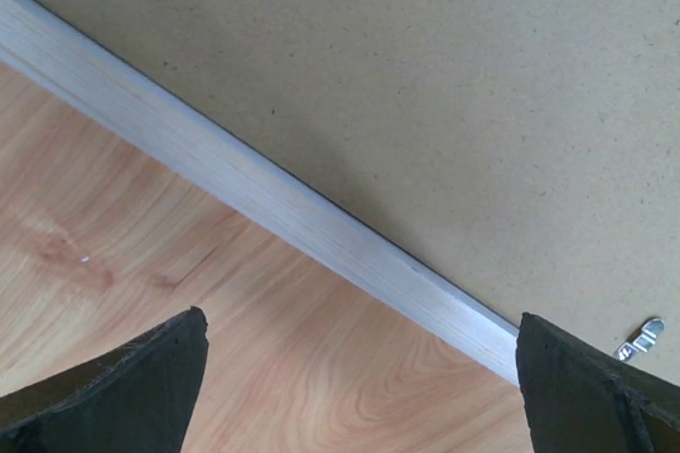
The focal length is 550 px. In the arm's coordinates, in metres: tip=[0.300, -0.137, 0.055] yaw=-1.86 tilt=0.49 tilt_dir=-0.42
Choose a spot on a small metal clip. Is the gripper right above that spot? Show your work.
Small metal clip: pixel (642, 342)
Where the gripper would land: (351, 260)
Gap right in the image ≈ 0.113 m
Gap up in the image ≈ -0.035 m
Image right, in the arm's axes = (cos(yaw), sin(yaw)) = (cos(-1.86), sin(-1.86)) = (-0.285, -0.958)
Image up, in the arm's axes = (-sin(yaw), cos(yaw)) = (0.958, -0.285)
Move = gap right × image right + gap up × image up = 0.113 × (-0.285, -0.958) + (-0.035) × (0.958, -0.285) = (-0.066, -0.098) m
Goal = tip + move = (0.300, -0.137) + (-0.066, -0.098) = (0.234, -0.235) m
Distance to move = √((-0.066)² + (-0.098)²) = 0.118 m
Lined up (within 0.02 m)? 0.118 ≥ 0.02, so no
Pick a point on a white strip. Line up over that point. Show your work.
White strip: pixel (88, 66)
Where the gripper would land: (351, 260)
Gap right in the image ≈ -0.074 m
Gap up in the image ≈ 0.063 m
Image right, in the arm's axes = (cos(yaw), sin(yaw)) = (cos(-1.86), sin(-1.86)) = (-0.285, -0.958)
Image up, in the arm's axes = (-sin(yaw), cos(yaw)) = (0.958, -0.285)
Move = gap right × image right + gap up × image up = -0.074 × (-0.285, -0.958) + 0.063 × (0.958, -0.285) = (0.081, 0.053) m
Goal = tip + move = (0.300, -0.137) + (0.081, 0.053) = (0.381, -0.084) m
Distance to move = √(0.081² + 0.053²) = 0.097 m
Lined up already (within 0.02 m)? 0.097 ≥ 0.02, so no
